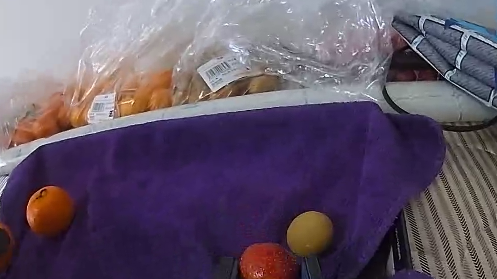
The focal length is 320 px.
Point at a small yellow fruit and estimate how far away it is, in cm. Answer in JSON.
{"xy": [309, 232], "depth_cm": 15.6}
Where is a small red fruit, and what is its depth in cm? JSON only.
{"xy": [268, 271], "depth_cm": 10.5}
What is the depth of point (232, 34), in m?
0.280
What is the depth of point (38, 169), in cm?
26.6
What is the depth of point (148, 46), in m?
0.337
